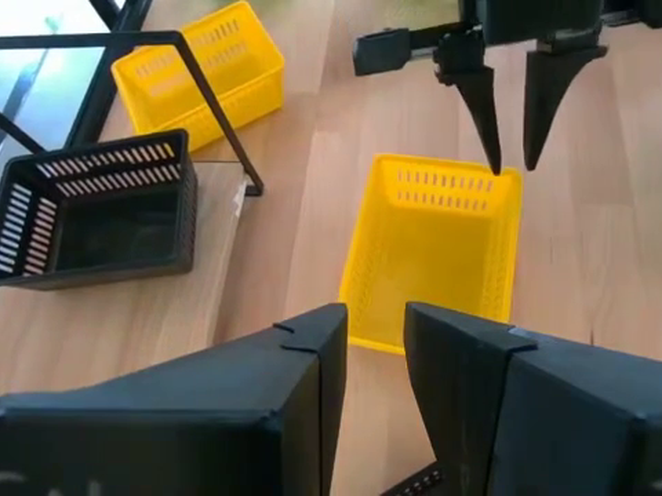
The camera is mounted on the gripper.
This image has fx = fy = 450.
Prompt: Quick one: depth of the spot at (516, 128)?
A) 26.6 inches B) 16.6 inches C) 42.7 inches
Response: B)

Prompt: How far into the scene is the spot at (258, 434), counting from the camera?
A) 0.7 inches B) 2.9 inches C) 1.4 inches D) 6.0 inches
Response: C)

Prompt: From the viewpoint of this shot, is the spot at (313, 338) under 5.5 inches away?
A) Yes B) No
Response: A)

Prompt: Please determine whether the spot at (328, 170) is closer to the camera than the spot at (603, 273).
A) No B) Yes
Response: A)

Prompt: What's the length of the vector from the spot at (313, 338) to the spot at (328, 170)?
A) 28.8 inches B) 14.5 inches
Response: B)

Prompt: depth of the spot at (475, 211)
A) 15.1 inches B) 8.9 inches
Response: A)

